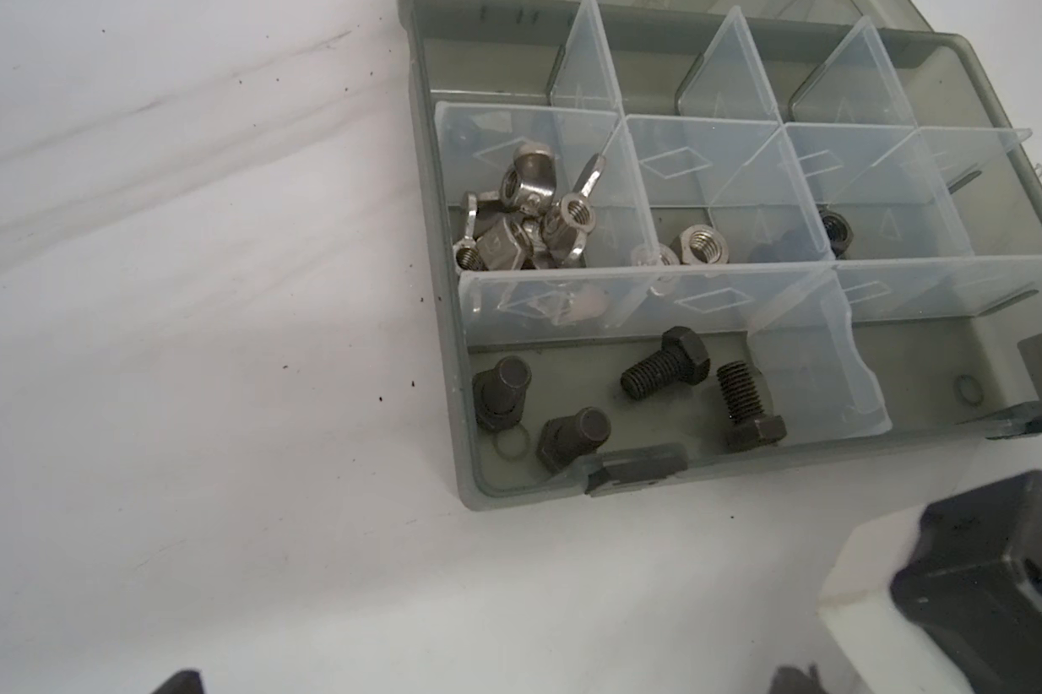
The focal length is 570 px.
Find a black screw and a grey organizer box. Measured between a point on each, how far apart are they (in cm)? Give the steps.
Black screw: pixel (681, 361), depth: about 23.5 cm
Grey organizer box: pixel (934, 337), depth: about 29.2 cm
Offset across the image: about 15.0 cm
Depth offset = 29.2 - 23.5 = 5.7 cm
Total distance = sqrt(offset across the image^2 + depth offset^2) = sqrt(15.0^2 + 5.7^2) = 16.0 cm
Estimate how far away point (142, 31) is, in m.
0.257
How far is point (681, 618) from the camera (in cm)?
22.0
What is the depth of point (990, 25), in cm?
40.2
